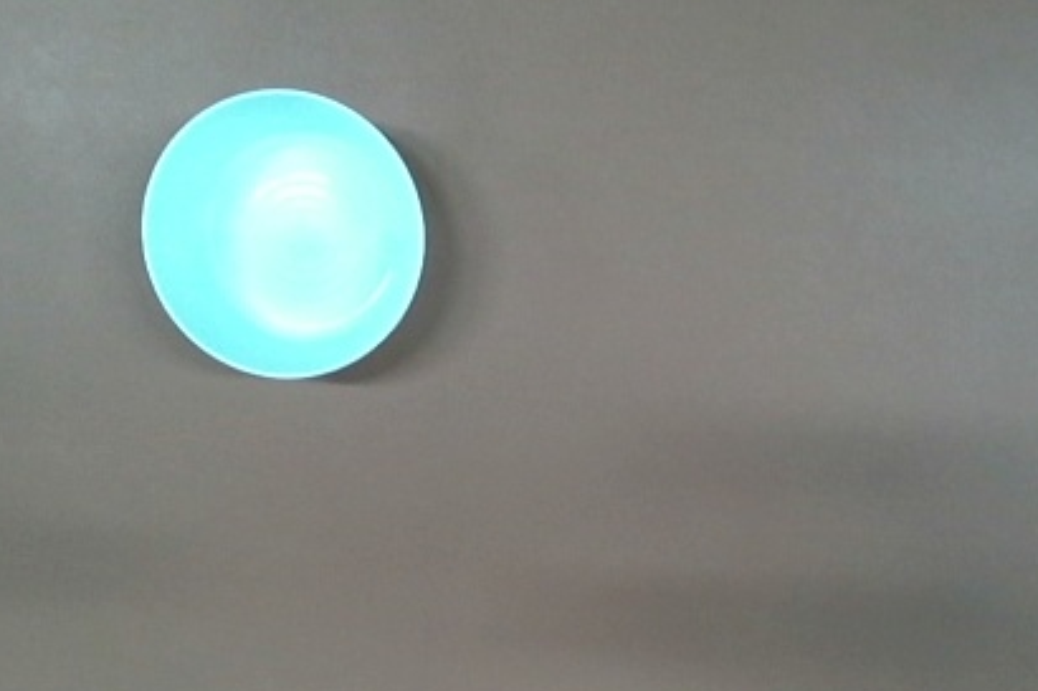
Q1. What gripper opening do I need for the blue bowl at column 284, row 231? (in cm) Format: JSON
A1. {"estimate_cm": 12.0}

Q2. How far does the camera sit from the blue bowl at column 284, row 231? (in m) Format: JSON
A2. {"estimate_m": 0.448}

